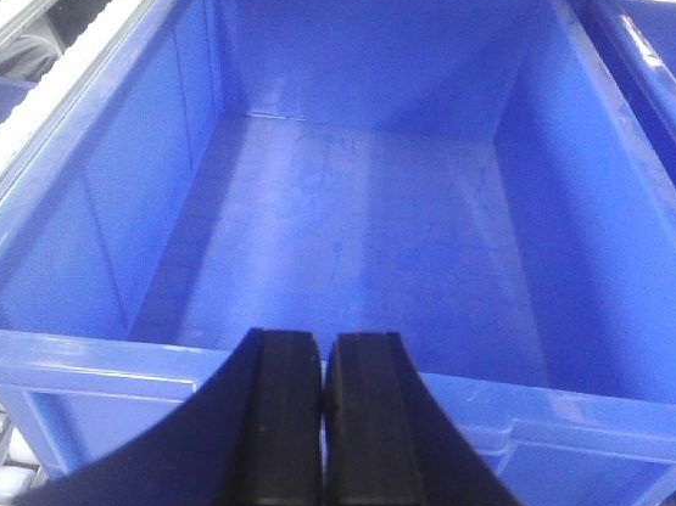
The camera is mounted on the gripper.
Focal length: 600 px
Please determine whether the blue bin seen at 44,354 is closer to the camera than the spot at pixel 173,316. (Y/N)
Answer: Y.
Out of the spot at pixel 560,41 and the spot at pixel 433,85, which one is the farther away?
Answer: The spot at pixel 433,85.
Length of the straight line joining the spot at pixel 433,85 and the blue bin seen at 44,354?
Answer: Roughly 50.0cm.
